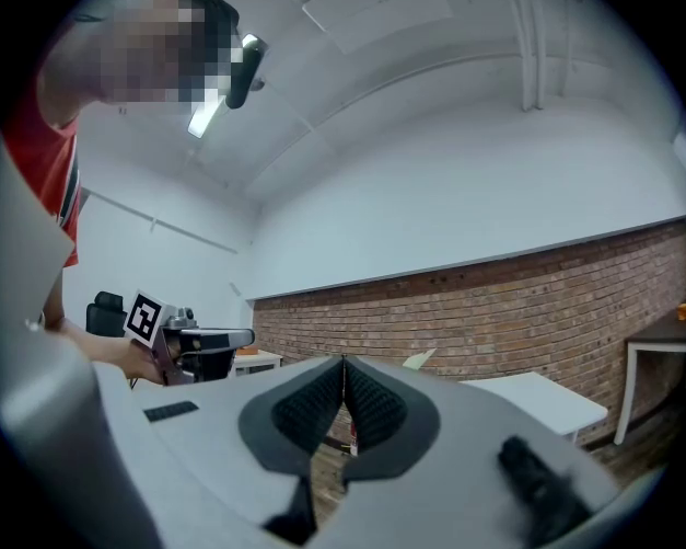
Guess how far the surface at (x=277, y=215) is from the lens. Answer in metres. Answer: 2.25
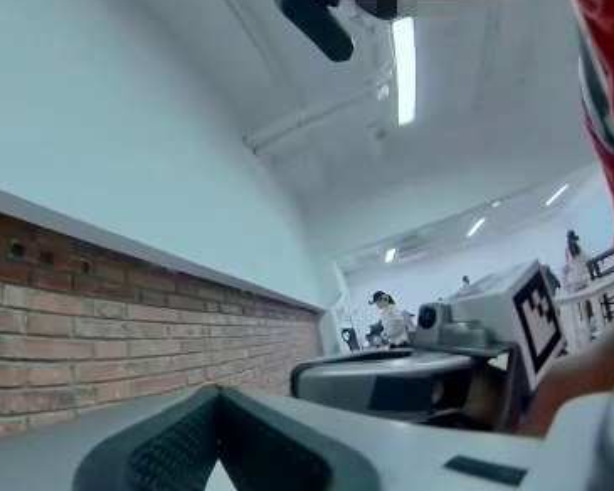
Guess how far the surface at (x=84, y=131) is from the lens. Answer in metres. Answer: 0.49
